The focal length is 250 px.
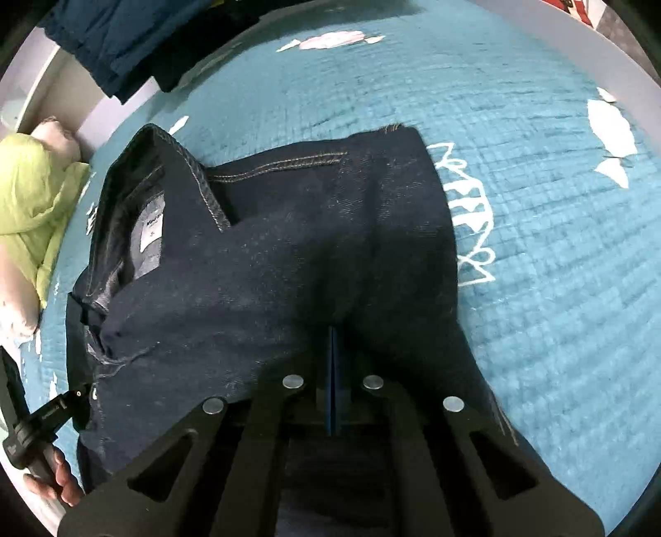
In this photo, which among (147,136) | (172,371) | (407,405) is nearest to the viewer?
(407,405)

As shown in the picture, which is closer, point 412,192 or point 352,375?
point 352,375

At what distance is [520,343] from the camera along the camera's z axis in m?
0.102

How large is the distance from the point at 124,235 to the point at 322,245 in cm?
25.8

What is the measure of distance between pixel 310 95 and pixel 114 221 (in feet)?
0.871

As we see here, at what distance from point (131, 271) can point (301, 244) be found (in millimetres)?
212

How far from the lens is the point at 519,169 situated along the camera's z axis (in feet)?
0.426

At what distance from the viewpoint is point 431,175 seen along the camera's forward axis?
13.1cm

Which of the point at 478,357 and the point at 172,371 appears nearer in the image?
the point at 478,357

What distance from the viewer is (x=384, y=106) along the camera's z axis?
0.182 metres

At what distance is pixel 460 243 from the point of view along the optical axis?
0.130 m

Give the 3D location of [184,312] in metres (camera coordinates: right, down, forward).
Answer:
(-0.094, 0.028, 0.144)

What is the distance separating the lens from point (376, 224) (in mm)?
126

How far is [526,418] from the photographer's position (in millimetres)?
87

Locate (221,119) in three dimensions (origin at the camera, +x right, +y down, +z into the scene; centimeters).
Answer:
(-13.7, -18.9, 25.9)

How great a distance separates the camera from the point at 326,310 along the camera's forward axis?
0.123 metres

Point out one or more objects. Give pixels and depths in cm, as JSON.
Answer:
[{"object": "collar label", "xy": [152, 231], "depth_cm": 21.1}]

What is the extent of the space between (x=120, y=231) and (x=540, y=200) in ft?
1.297
